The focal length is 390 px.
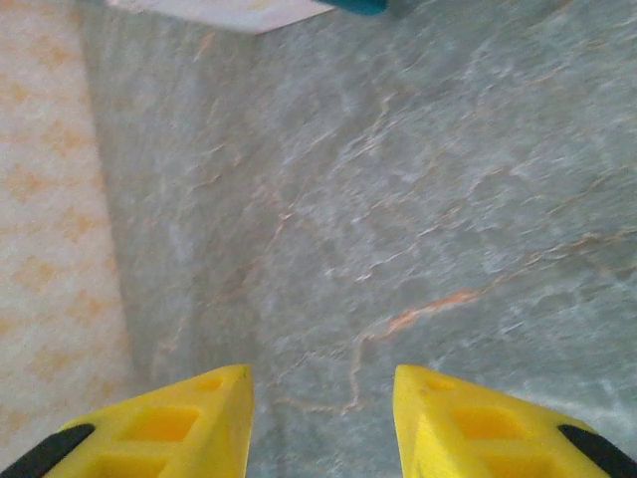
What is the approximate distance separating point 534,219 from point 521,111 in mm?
40

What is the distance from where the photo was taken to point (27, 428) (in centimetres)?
58.4

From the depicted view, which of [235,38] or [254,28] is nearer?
[254,28]

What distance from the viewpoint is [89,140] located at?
2.188ft

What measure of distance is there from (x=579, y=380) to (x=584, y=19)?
122 millimetres

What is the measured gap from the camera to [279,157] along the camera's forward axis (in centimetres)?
25.3

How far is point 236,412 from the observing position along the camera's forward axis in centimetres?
7.8

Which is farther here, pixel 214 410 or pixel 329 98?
pixel 329 98

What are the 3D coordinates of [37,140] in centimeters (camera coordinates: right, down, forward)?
(-45.8, -15.2, 61.9)

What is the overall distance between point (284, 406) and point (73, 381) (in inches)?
20.50

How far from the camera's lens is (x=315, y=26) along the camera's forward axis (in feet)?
0.701

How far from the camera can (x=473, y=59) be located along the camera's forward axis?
15.2cm

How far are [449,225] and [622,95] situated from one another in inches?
2.88

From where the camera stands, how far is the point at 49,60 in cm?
63.8

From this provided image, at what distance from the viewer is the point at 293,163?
0.243 metres

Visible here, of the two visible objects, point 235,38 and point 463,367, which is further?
point 235,38

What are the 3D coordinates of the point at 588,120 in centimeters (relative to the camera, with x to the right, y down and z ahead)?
(8.7, -3.8, 12.6)

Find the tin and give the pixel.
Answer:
(219, 12)
